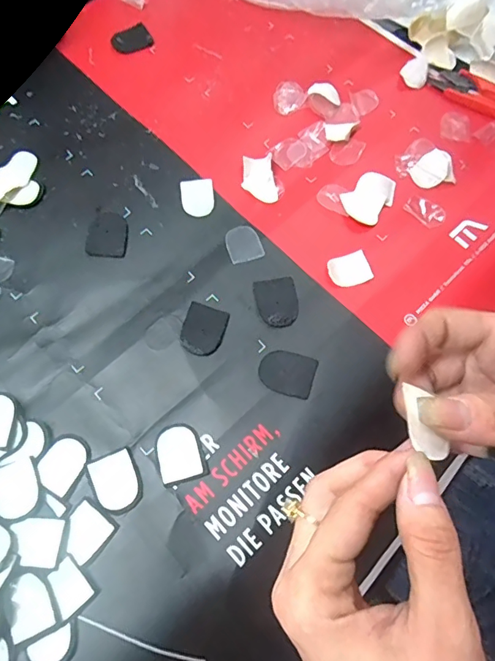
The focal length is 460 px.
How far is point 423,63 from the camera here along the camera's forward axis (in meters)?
0.39

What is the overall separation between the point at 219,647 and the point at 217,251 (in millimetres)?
242

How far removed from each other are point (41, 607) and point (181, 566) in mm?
74

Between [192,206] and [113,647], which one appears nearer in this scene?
[113,647]

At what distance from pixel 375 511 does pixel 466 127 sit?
1.072 ft

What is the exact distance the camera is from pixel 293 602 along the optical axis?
16.5cm

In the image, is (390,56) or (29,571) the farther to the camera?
(390,56)

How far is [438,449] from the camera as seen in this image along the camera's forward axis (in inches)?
7.30

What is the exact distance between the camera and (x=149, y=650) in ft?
0.80

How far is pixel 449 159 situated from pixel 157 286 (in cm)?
23.9

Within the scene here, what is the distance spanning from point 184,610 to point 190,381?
127 mm

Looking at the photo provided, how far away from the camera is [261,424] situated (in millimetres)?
286

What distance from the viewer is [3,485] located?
0.26m

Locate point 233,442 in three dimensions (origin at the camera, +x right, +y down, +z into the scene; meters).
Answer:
(-0.008, 0.068, 0.282)

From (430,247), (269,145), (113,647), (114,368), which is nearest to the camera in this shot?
(113,647)

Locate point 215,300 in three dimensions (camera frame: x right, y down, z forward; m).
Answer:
(-0.022, -0.021, 0.316)

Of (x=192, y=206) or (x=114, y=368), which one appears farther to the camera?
(x=192, y=206)

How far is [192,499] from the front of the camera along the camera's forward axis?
0.888ft

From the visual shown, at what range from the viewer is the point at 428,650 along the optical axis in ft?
0.50

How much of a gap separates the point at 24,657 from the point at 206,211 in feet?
0.94

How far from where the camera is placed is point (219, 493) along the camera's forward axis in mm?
272

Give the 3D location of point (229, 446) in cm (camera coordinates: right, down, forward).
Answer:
(-1.1, 7.0, 28.1)

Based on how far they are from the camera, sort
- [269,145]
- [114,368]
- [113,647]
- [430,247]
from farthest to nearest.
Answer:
[269,145], [430,247], [114,368], [113,647]
